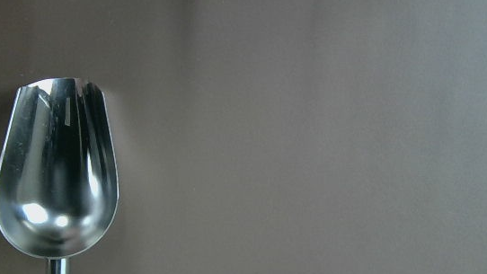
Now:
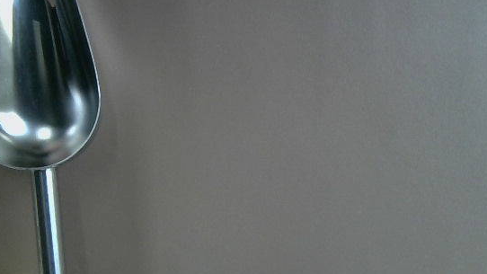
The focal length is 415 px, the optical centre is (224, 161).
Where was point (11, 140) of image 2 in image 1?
[32, 227]
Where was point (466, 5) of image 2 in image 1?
[435, 137]
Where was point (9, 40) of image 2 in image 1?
[40, 138]
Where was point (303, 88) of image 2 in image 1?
[294, 195]
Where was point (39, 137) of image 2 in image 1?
[57, 224]
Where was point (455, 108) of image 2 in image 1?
[424, 221]
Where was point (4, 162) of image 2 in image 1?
[24, 249]
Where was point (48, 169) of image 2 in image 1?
[64, 259]
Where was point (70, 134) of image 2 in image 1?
[85, 223]
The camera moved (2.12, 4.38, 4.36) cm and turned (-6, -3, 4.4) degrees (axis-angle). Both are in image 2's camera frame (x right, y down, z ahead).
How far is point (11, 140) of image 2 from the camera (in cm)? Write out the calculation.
In image 1: (32, 227)
Lens distortion: small
Without the rotation = (32, 227) rotated by (6, 3, -4.4) degrees = (64, 195)
Parallax in y = 195 - 140 = 55 px
Pixels from centre = 195 - 161 = 34 px
Depth = (focal length * move down - pixels from centre * move ahead) / parallax = (415 * 4.38 - 34 * 4.36) / 55 = (1817.7 - 148.24) / 55 = 1669.46 / 55 = 30.4 cm
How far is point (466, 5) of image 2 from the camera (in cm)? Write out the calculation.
In image 1: (435, 137)
Lens distortion: small
Without the rotation = (435, 137) rotated by (6, 3, -4.4) degrees = (462, 74)
Parallax in y = 74 - 5 = 69 px
Pixels from centre = 74 - 161 = -87 px
Depth = (focal length * move down - pixels from centre * move ahead) / parallax = (415 * 4.38 - (-87) * 4.36) / 69 = (1817.7 - (-379.32)) / 69 = 2197.02 / 69 = 31.8 cm
